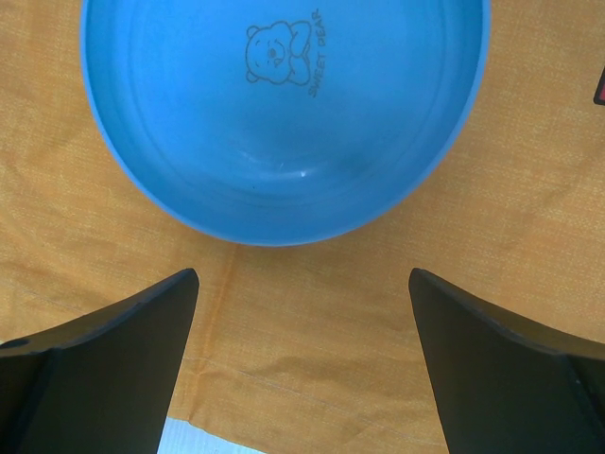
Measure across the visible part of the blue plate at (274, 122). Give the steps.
Real size ≈ 18.0 cm
Opposite edges: (98, 122), (462, 122)
Size in pixels = 462 − 98 = 364 px
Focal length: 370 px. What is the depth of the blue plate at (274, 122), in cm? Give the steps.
Depth = focal length × real size ÷ size in pixels = 370 × 18.0 ÷ 364 = 18.3 cm
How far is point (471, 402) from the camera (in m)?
0.096
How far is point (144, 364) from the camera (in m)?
0.103
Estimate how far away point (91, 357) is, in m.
0.078
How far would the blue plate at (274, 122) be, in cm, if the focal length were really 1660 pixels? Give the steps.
Depth = focal length × real size ÷ size in pixels = 1660 × 18.0 ÷ 364 = 82.1 cm
